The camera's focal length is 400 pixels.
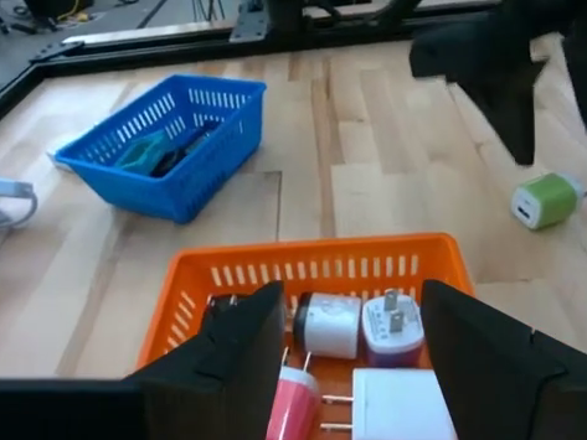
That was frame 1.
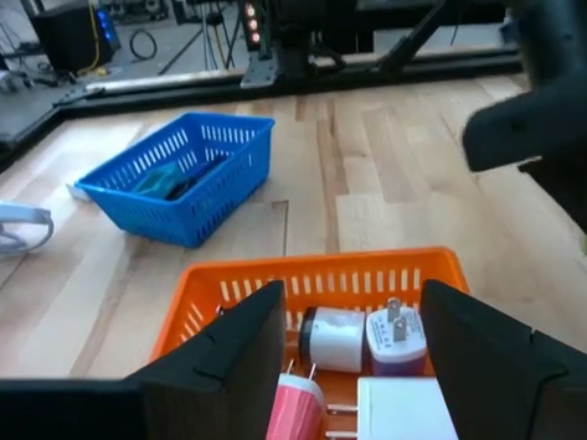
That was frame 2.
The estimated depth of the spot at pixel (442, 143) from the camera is 428 mm.
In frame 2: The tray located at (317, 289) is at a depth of 232 mm.
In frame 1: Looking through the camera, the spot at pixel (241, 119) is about 351 mm away.
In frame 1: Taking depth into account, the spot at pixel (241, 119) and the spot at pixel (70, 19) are 4370 mm apart.
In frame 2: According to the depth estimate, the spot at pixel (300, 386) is 188 mm from the camera.
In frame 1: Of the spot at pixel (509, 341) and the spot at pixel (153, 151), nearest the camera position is the spot at pixel (509, 341).
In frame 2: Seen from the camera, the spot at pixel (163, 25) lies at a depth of 4892 mm.
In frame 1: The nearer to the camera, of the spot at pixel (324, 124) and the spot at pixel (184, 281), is the spot at pixel (184, 281).
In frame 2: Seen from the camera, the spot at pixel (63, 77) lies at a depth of 3952 mm.
